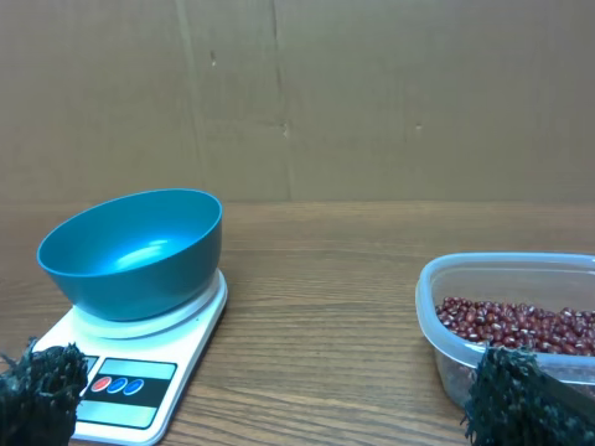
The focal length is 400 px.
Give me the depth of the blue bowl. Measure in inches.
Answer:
17.3 inches
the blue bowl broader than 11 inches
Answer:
no
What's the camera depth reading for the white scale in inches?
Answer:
13.3 inches
